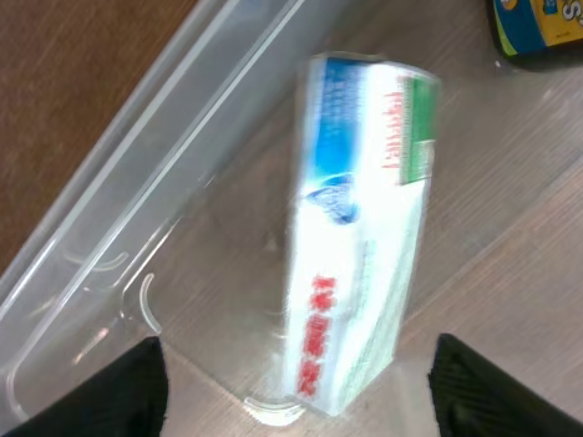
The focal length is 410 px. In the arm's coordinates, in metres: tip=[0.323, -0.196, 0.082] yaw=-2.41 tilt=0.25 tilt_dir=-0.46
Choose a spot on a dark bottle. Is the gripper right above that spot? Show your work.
Dark bottle: pixel (559, 26)
Where the gripper would land: (311, 289)
Error right in the picture ≈ 0.070 m
Error up in the picture ≈ 0.082 m
Picture right, in the arm's axes = (cos(yaw), sin(yaw)) = (cos(-2.41), sin(-2.41)) = (-0.744, -0.668)
Picture up, in the arm's axes = (-sin(yaw), cos(yaw)) = (0.668, -0.744)
Move = error right × picture right + error up × picture up = 0.070 × (-0.744, -0.668) + 0.082 × (0.668, -0.744) = (0.003, -0.108) m
Target = tip + move = (0.323, -0.196) + (0.003, -0.108) = (0.326, -0.304) m
Length of the move = √(0.003² + (-0.108)²) = 0.108 m
Lined up (within 0.02 m)? 0.108 ≥ 0.02, so no
